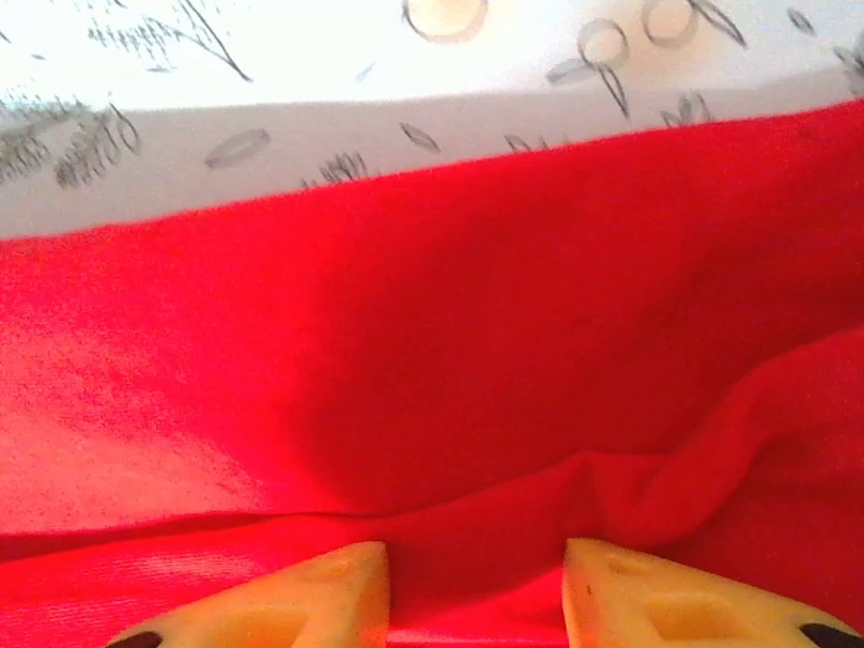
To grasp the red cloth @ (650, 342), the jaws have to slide right.
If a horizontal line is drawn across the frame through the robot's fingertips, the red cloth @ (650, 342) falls above it.
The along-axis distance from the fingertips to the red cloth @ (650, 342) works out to 0.7 cm.
